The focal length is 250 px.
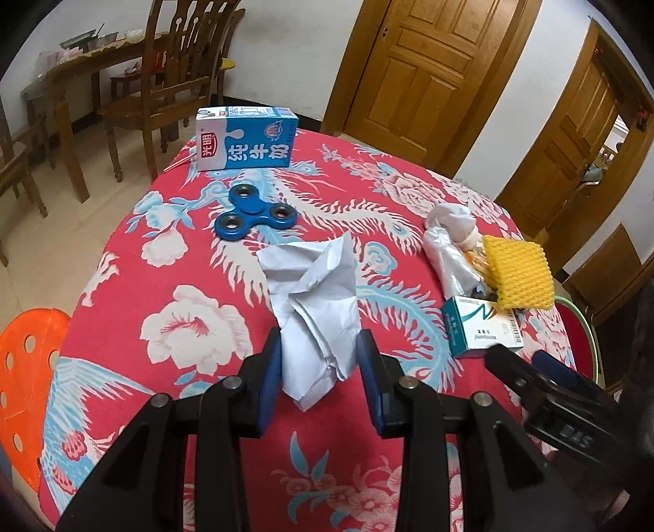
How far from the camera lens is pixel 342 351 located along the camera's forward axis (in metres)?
0.112

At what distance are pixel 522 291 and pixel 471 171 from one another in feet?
5.300

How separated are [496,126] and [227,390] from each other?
69.97 inches

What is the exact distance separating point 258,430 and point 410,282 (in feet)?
0.599

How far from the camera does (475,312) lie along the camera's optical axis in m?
0.184

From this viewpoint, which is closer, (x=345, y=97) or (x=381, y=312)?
(x=381, y=312)

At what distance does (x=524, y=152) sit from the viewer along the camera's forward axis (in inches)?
43.56

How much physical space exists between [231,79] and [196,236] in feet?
6.728

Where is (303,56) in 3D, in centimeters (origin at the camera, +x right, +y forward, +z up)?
(-13.7, 122.8, 143.4)

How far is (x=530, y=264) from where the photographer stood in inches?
7.42

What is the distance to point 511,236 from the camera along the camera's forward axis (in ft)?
1.157

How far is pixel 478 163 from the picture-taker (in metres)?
1.328

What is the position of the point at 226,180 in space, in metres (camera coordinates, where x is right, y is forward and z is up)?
(-0.101, 0.235, 0.093)

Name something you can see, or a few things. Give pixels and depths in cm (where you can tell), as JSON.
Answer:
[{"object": "net", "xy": [517, 270]}, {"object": "red flowered tablecloth", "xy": [196, 286], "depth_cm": 15.9}, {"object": "blue milk carton", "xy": [245, 136], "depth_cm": 22.5}, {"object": "orange stool", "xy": [28, 368]}, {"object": "blue fidget spinner", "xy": [255, 213], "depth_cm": 20.2}, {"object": "crumpled white paper", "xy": [314, 303], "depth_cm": 11.6}]

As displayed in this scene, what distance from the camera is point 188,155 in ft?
0.811

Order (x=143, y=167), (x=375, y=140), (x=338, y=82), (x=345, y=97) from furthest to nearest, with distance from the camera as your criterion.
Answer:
1. (x=375, y=140)
2. (x=345, y=97)
3. (x=338, y=82)
4. (x=143, y=167)

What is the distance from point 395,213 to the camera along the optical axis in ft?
0.898

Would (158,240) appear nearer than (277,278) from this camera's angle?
No
